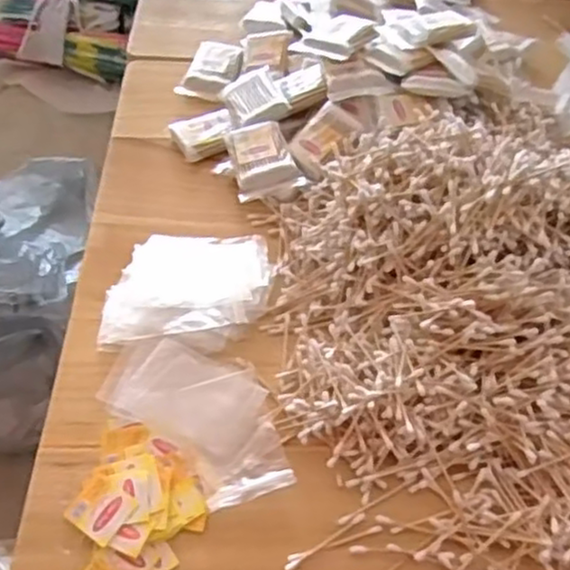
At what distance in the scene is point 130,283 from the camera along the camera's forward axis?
61.7 cm

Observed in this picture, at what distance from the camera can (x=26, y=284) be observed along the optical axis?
3.163 ft

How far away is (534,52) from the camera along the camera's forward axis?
32.97 inches

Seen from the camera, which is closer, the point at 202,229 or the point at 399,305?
the point at 399,305

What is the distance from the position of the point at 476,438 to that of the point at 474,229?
0.539 feet

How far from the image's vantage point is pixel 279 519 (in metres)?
0.502

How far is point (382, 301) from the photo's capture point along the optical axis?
0.581 meters

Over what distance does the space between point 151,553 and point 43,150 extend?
119.8 cm

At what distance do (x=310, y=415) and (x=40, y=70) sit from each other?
4.273 feet

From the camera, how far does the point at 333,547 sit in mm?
494

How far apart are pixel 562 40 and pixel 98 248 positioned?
0.569 metres

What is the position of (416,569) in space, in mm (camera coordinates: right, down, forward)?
(89, 192, 484)

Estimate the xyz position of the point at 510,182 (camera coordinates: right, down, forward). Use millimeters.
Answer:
(178, -81, 574)

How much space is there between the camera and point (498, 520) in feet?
1.639

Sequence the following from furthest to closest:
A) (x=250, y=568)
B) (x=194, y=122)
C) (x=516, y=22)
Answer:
(x=516, y=22) → (x=194, y=122) → (x=250, y=568)

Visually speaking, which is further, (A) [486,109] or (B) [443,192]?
(A) [486,109]

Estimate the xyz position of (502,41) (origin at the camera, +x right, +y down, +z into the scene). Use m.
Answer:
(0.243, -0.272, 0.815)

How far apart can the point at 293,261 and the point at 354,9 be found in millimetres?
332

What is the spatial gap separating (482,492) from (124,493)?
0.842 ft

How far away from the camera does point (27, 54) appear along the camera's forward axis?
1.562 m

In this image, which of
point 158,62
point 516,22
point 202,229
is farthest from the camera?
point 516,22

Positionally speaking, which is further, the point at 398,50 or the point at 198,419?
the point at 398,50

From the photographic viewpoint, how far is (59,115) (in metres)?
1.564
